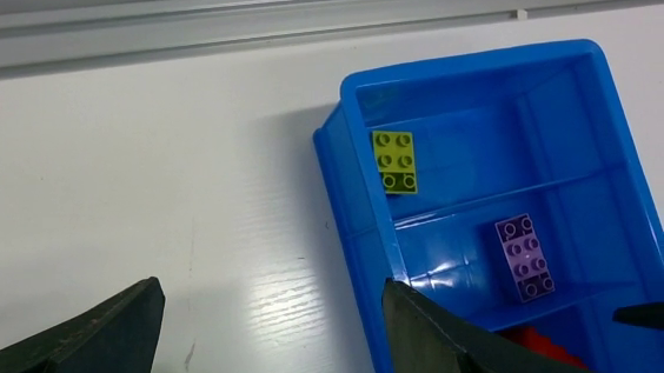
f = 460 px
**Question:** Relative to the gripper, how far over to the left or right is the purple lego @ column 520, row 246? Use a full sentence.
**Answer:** The off-center distance of the purple lego @ column 520, row 246 from the gripper centerline is 0.18 metres right.

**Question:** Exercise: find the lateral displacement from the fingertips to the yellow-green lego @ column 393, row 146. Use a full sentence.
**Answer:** The lateral offset of the yellow-green lego @ column 393, row 146 from the gripper fingertips is 0.08 metres right.

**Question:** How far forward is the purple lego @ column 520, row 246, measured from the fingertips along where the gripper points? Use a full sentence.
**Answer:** The approach-axis offset between the TCP and the purple lego @ column 520, row 246 is 0.13 metres.

